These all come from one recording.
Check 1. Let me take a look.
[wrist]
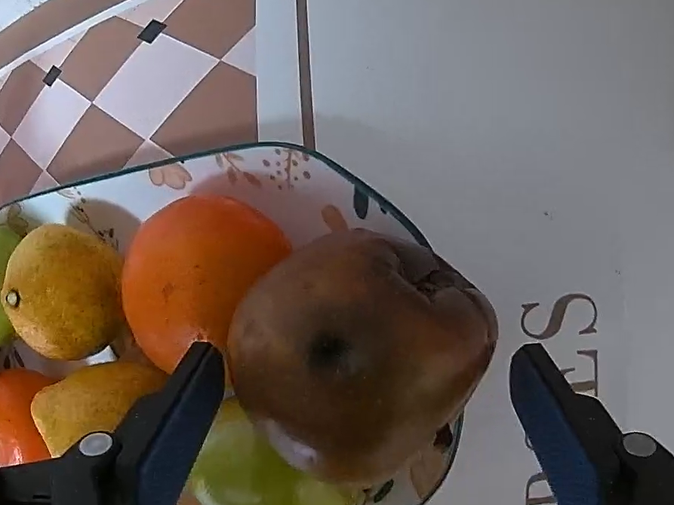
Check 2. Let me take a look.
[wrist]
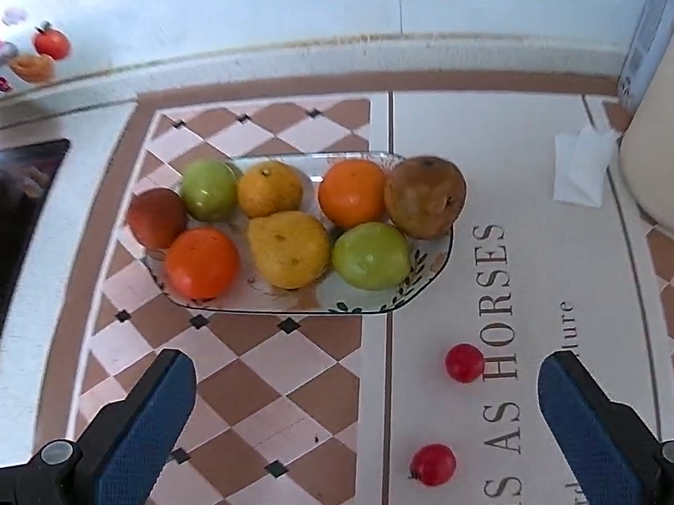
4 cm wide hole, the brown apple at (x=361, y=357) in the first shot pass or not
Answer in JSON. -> {"value": false}
